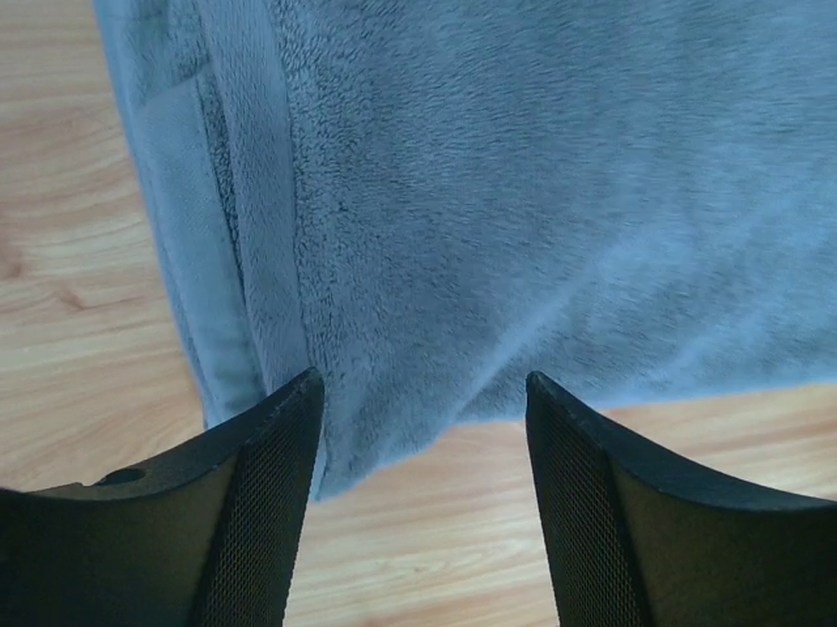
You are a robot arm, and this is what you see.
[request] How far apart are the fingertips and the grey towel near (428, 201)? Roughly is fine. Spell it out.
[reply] Six centimetres
